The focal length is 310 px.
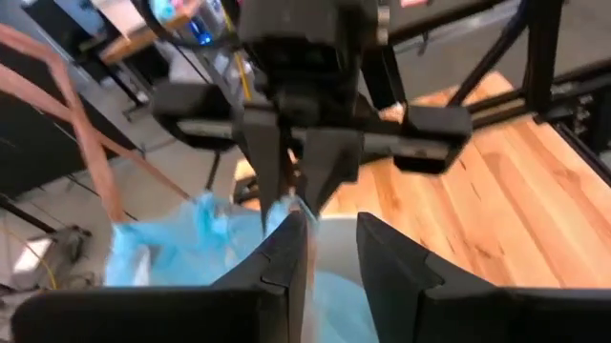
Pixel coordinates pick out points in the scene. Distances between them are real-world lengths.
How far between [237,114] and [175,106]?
0.122ft

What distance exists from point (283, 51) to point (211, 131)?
0.269 ft

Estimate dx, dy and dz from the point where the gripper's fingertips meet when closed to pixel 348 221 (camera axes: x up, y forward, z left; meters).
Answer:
(-0.026, 0.190, -0.030)

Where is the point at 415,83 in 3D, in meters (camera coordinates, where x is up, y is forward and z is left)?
(0.656, 2.205, -0.772)

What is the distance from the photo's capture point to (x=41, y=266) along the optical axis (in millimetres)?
2393

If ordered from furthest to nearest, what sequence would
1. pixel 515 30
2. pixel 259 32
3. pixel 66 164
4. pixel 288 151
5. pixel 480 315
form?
pixel 66 164 → pixel 515 30 → pixel 288 151 → pixel 259 32 → pixel 480 315

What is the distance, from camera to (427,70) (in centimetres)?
225.2

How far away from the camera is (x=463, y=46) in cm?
228.7

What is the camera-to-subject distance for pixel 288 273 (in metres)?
0.064

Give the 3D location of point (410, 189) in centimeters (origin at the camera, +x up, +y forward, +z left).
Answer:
(-3.0, 64.9, -21.7)

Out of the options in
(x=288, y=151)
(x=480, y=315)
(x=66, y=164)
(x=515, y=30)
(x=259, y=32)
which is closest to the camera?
(x=480, y=315)

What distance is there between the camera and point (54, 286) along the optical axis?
7.682 feet

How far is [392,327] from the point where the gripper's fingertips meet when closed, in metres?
0.041

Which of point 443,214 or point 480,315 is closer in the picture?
point 480,315

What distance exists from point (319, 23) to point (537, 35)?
0.597 metres

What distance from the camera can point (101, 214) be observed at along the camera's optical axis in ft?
9.480

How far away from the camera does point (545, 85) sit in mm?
600

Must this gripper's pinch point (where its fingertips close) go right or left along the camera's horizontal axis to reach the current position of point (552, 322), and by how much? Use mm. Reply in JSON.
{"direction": "right", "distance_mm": 19}

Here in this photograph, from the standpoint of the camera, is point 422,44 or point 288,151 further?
point 422,44

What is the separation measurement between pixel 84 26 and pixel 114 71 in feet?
2.009

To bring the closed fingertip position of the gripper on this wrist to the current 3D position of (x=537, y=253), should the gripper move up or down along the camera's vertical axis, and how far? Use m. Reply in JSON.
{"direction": "down", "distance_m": 0.103}

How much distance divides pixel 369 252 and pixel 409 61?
8.654 feet

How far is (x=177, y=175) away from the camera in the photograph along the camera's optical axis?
9.133 feet

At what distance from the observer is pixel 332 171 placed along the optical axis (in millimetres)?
168

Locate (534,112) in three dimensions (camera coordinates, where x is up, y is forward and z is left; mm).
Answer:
(130, 641, -474)

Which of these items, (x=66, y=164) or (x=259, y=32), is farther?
(x=66, y=164)

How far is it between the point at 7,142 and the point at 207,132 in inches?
156.45
